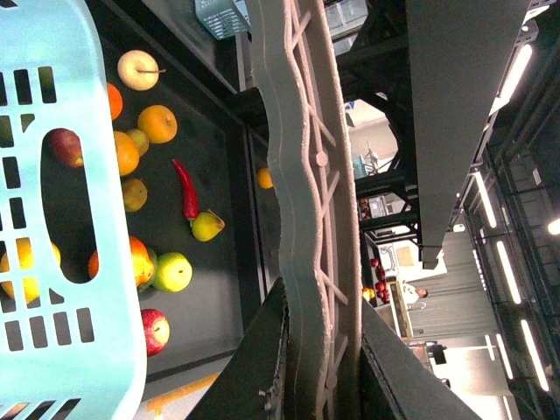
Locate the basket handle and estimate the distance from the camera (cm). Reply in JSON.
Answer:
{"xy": [107, 206], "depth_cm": 23.8}

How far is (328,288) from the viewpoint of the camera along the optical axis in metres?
0.071

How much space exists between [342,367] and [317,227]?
3.0 centimetres

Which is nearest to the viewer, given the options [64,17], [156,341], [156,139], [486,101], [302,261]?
[302,261]

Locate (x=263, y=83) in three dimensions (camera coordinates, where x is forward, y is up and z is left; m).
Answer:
(0.076, 0.028, 0.003)

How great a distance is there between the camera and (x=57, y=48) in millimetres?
232

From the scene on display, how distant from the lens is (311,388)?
0.225 ft

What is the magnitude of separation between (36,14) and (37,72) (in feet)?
0.115

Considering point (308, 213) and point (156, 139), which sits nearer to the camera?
point (308, 213)

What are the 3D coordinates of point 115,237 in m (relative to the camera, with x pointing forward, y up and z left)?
(0.236, -0.016, 0.111)

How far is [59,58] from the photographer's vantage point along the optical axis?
233mm

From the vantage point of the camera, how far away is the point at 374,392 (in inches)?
2.50

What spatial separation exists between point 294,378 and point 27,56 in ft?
0.889

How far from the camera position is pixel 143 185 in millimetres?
668

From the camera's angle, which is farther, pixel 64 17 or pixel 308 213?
pixel 64 17

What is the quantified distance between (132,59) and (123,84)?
0.057 meters

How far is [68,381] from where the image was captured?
23.3 centimetres

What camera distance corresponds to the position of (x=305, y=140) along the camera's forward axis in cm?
7.1
